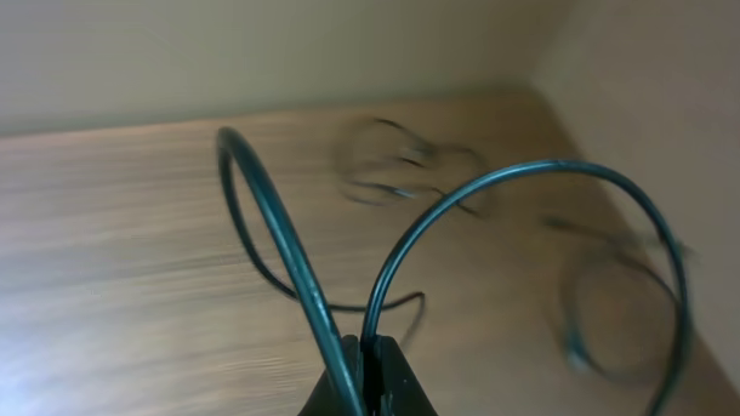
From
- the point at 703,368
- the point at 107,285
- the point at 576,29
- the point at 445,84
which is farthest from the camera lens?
the point at 445,84

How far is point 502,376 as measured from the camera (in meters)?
0.425

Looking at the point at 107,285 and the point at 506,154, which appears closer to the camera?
the point at 107,285

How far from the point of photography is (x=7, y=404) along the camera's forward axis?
35.7 centimetres

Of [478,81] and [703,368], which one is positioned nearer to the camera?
[703,368]

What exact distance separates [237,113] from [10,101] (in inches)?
10.47

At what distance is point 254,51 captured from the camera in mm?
515

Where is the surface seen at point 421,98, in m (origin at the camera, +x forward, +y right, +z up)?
(0.635, 0.083, 0.176)

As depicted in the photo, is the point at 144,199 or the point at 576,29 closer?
the point at 144,199

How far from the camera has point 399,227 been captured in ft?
1.661

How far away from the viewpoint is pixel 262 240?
47.4 centimetres

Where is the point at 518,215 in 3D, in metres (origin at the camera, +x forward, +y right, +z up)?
(0.540, 0.204, -0.010)

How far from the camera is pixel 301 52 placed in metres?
0.536

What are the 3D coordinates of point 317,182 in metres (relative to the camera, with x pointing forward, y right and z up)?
(0.527, -0.070, 0.034)

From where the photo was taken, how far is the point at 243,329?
417mm

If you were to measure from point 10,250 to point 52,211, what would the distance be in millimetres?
57

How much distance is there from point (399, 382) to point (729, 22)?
1.722ft

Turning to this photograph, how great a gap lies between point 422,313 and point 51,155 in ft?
1.660

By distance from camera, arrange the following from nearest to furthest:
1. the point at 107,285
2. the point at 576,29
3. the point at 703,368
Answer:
the point at 107,285 < the point at 703,368 < the point at 576,29

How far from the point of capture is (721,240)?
0.435m

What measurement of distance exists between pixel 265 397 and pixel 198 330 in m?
0.099

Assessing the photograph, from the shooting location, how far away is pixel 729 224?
0.425m

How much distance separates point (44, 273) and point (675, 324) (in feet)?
2.419
